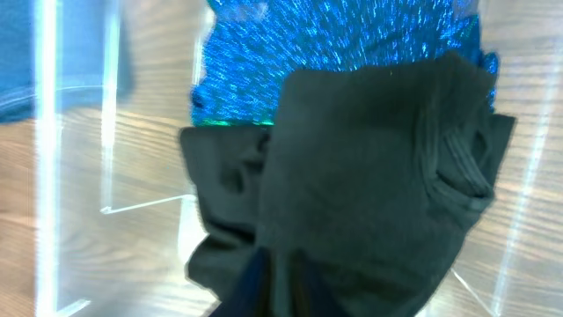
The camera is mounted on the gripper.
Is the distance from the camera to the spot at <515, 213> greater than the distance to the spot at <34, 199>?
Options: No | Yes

No

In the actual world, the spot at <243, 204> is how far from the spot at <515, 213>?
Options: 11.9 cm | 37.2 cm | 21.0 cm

21.0 cm

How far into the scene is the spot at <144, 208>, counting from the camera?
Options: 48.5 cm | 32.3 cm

32.3 cm

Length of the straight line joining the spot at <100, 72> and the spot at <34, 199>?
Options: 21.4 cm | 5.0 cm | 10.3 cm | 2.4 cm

21.4 cm

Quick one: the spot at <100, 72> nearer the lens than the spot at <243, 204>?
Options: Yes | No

No

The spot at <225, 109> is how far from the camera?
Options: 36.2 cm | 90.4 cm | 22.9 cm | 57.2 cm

22.9 cm

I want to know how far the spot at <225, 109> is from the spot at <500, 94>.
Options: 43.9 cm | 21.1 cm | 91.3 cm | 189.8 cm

21.1 cm

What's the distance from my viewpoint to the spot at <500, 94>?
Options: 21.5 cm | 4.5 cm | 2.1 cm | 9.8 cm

21.5 cm

